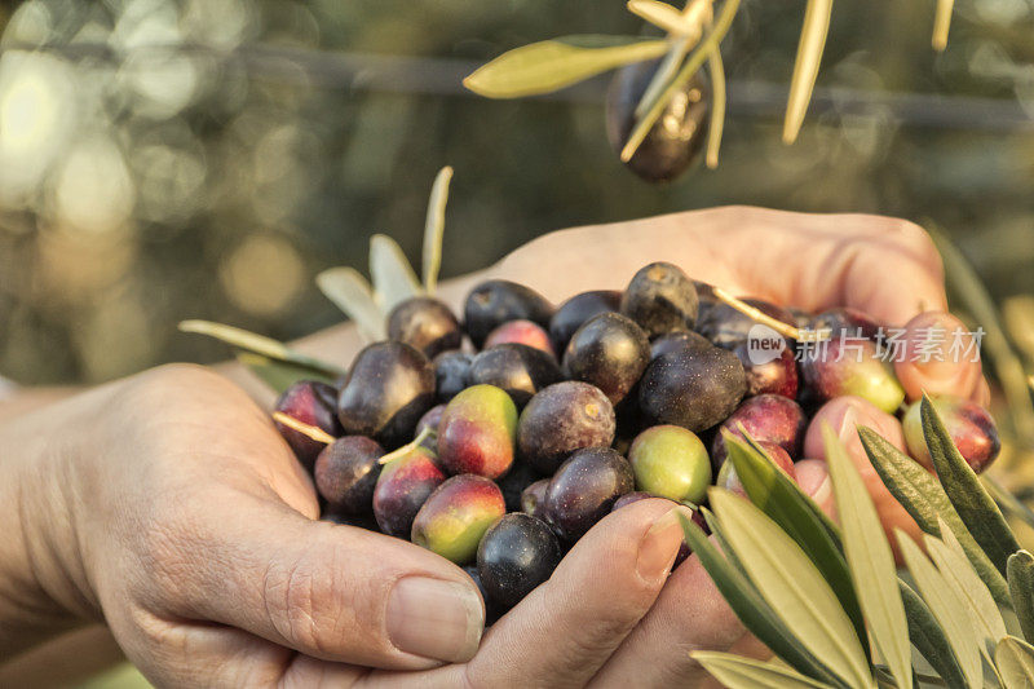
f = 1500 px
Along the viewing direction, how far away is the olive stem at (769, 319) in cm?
The olive stem at (769, 319) sits about 29.0 cm away.
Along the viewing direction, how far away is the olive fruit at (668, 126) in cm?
The olive fruit at (668, 126) sits about 30.4 cm away.
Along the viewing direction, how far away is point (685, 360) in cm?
Point (685, 360) sits about 28.7 cm away.
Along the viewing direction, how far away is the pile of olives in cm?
The pile of olives sits about 28.0 cm away.
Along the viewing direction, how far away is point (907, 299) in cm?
Point (907, 299) sits about 33.8 cm away.
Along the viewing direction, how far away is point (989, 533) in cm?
Point (989, 533) sits about 24.1 cm away.
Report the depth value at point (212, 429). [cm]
Somewhere near 31.0 cm.
